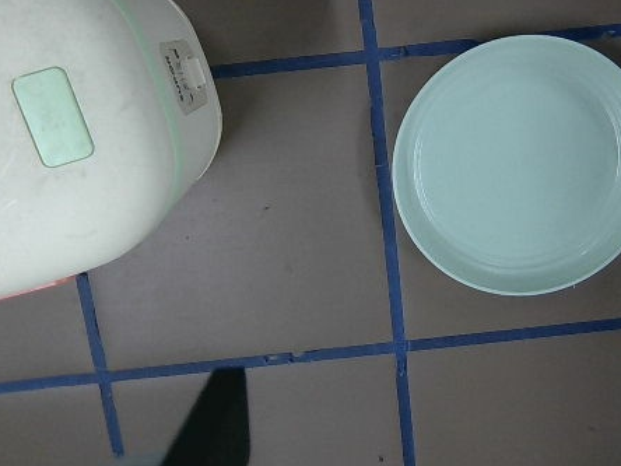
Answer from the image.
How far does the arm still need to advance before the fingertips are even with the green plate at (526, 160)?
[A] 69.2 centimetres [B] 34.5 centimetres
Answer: [B]
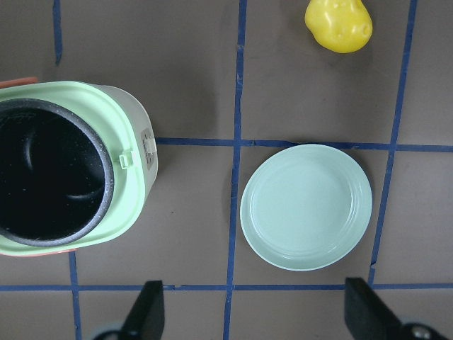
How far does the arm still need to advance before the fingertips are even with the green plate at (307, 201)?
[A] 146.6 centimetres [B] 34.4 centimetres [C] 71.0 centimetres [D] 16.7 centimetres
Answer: [B]
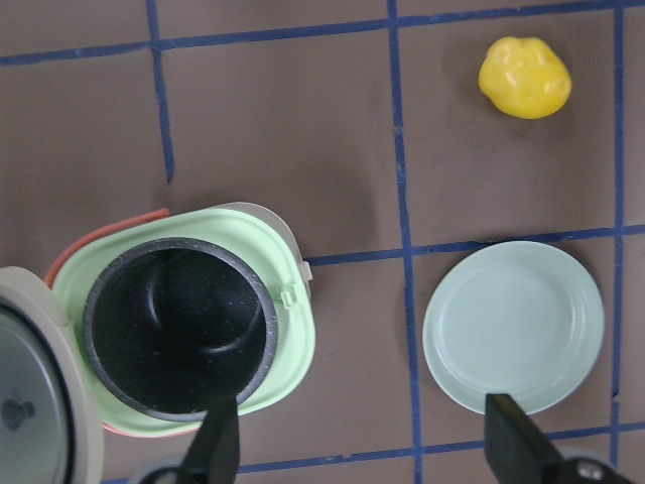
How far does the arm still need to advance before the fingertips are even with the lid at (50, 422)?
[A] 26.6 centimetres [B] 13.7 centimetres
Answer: [B]
